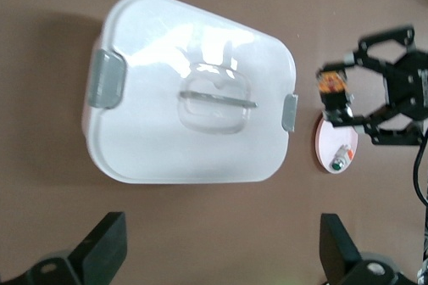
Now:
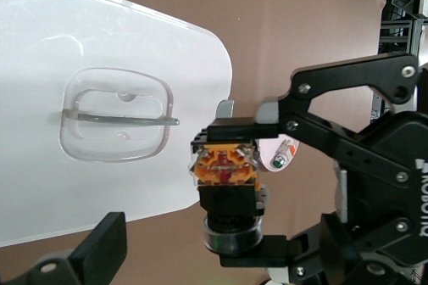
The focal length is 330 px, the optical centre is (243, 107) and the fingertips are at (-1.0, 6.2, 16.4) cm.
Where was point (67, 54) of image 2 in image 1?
[183, 53]
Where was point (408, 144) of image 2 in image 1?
[414, 65]
